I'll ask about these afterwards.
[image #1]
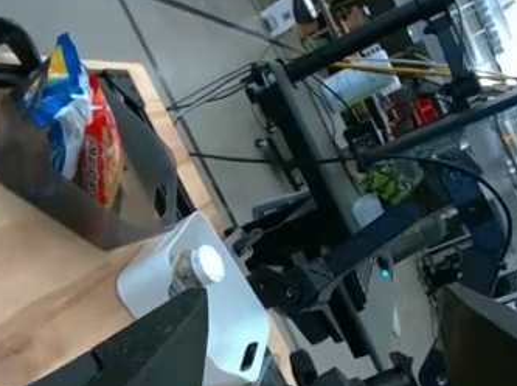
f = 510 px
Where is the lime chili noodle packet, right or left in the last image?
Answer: left
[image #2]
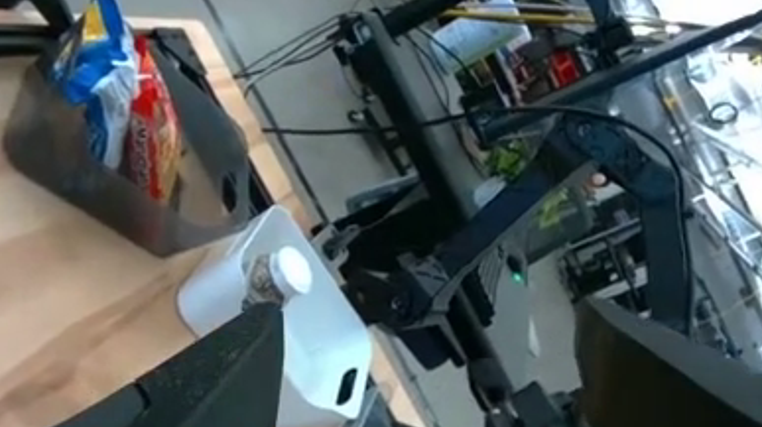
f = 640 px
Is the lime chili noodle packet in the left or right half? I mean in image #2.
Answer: left
